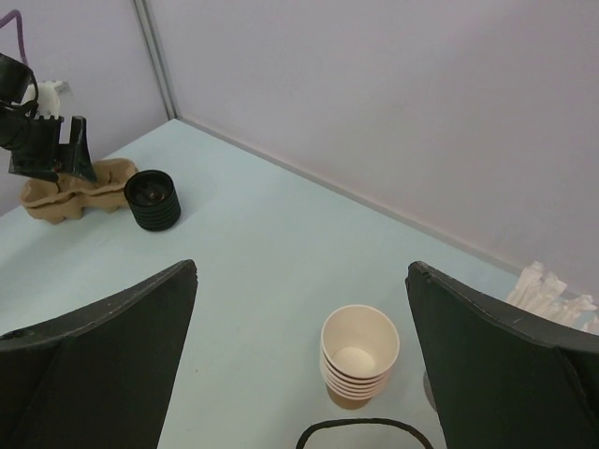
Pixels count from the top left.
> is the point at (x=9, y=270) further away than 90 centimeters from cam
Nope.
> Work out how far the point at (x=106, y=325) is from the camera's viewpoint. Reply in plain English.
Relative to the camera, the point at (x=106, y=325) sits at a depth of 8.3 centimeters.
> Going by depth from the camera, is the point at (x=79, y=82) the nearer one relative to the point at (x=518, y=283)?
Nope.
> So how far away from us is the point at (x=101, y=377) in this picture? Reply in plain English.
The point at (x=101, y=377) appears at a camera distance of 8.1 centimeters.
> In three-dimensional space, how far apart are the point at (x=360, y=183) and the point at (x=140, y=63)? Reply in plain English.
The point at (x=360, y=183) and the point at (x=140, y=63) are 63.0 centimeters apart.
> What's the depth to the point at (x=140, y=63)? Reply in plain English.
In this image, the depth of the point at (x=140, y=63) is roughly 90.7 centimeters.
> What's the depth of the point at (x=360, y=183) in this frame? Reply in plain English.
Measured from the camera, the point at (x=360, y=183) is 78.0 centimeters away.
